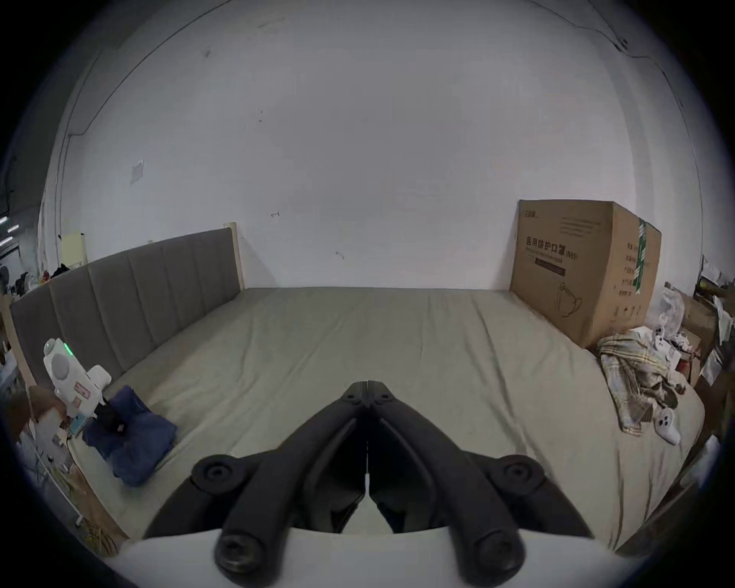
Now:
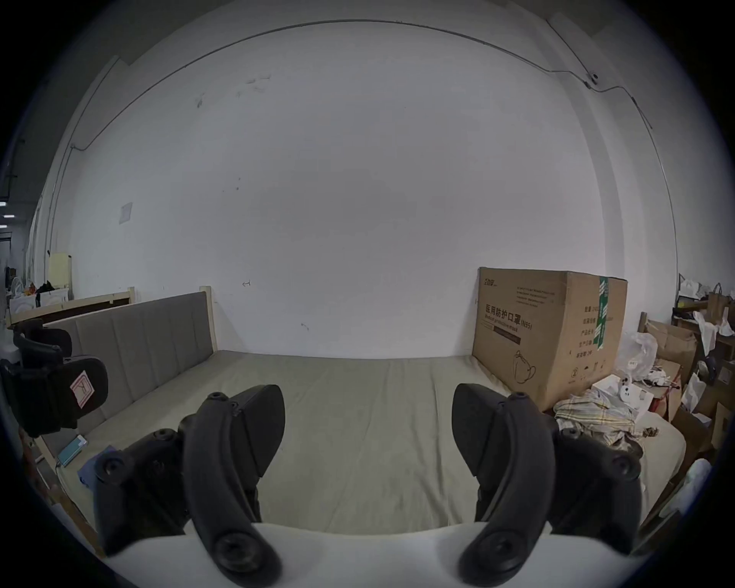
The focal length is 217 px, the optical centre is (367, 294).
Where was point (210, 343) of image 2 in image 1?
[237, 281]
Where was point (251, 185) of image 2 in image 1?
[275, 116]
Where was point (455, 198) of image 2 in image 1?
[493, 128]
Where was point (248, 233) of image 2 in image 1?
[275, 163]
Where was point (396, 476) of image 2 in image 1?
[462, 399]
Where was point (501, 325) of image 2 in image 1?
[544, 257]
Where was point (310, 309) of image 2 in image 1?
[345, 236]
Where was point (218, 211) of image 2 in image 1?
[240, 146]
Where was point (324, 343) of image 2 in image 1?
[360, 272]
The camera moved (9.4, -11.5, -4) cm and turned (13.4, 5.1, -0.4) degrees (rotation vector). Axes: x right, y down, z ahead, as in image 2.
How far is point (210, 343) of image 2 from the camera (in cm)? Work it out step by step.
Same point in image 1: (237, 281)
Lens distortion: too large to triangulate
Depth ~ 101.0 cm
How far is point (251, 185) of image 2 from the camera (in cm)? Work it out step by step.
Same point in image 1: (275, 116)
Lens distortion: too large to triangulate
Depth ~ 98.9 cm
